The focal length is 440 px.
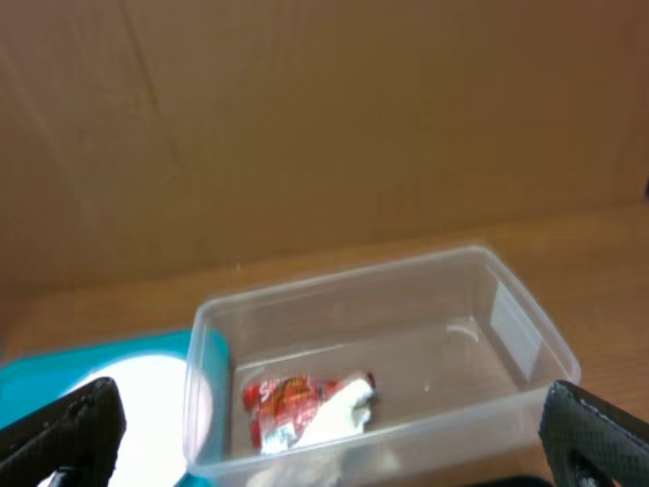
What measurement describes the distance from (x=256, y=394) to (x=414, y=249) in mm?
325

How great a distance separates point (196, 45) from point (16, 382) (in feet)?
1.483

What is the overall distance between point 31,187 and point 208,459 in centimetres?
44.0

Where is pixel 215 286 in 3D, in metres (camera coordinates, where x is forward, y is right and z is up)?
(0.634, -0.156, -0.061)

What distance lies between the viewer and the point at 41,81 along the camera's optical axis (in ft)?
1.630

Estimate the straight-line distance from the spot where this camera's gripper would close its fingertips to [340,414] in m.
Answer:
0.327

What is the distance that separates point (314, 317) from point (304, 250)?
19.2 centimetres

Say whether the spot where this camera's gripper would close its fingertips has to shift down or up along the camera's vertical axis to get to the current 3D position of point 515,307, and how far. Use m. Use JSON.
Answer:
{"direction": "down", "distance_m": 0.028}

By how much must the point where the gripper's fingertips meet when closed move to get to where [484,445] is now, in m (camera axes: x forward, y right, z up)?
(0.280, 0.137, -0.140)

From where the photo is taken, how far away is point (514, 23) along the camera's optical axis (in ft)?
1.642

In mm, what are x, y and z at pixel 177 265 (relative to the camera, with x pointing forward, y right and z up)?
(662, -220, -34)

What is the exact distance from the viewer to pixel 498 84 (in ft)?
1.771

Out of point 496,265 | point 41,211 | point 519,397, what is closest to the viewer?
point 519,397

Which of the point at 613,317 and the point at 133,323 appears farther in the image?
the point at 133,323

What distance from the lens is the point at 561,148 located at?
597mm

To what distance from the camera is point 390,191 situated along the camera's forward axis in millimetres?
617

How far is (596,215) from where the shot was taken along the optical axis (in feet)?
2.073

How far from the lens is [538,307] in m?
0.383

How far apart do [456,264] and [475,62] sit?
0.250m

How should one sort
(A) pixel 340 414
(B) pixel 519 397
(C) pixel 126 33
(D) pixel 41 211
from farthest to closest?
(D) pixel 41 211 → (C) pixel 126 33 → (A) pixel 340 414 → (B) pixel 519 397

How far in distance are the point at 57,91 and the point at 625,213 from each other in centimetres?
76.7

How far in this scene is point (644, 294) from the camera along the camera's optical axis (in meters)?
0.502

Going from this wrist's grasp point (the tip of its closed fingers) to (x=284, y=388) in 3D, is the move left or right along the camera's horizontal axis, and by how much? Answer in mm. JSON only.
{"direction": "left", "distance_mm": 39}

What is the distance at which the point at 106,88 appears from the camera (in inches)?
19.94

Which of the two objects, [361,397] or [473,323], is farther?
[473,323]

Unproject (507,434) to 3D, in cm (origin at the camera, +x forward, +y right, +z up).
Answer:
(37.2, 15.7, -16.4)

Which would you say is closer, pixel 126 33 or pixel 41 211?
pixel 126 33
